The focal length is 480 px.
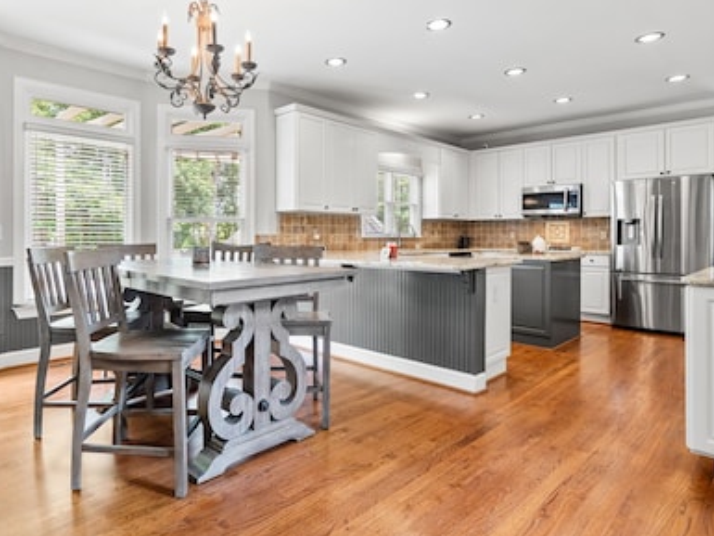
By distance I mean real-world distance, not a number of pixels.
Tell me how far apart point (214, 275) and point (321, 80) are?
308 cm

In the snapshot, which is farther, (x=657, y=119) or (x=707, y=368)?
(x=657, y=119)

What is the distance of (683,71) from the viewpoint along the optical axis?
4.57m

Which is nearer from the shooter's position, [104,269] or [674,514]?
[674,514]

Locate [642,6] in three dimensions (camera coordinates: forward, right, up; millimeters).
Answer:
(3214, 1815, 1700)

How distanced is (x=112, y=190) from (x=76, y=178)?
306mm

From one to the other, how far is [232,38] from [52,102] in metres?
1.62

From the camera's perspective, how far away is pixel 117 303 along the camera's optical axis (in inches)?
98.0

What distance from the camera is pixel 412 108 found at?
18.7 ft

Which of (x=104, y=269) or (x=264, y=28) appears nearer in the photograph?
(x=104, y=269)

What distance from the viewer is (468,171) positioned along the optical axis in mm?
7189

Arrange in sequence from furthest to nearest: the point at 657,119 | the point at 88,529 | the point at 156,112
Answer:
the point at 657,119
the point at 156,112
the point at 88,529

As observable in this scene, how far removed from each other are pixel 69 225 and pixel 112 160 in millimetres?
686

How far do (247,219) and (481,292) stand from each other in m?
2.35

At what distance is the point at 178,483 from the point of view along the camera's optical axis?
1.94 m

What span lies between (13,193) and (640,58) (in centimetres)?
521

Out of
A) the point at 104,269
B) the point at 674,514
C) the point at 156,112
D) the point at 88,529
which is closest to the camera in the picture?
the point at 88,529

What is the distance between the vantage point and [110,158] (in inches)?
157

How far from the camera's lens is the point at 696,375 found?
2.32 m

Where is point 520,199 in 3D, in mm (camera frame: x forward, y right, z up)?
(6741, 2150, 956)

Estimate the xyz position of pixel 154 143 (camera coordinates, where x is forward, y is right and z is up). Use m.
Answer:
(4.19, -1.89, 1.16)

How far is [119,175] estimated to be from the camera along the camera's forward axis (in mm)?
4055

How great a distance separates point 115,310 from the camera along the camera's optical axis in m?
2.48
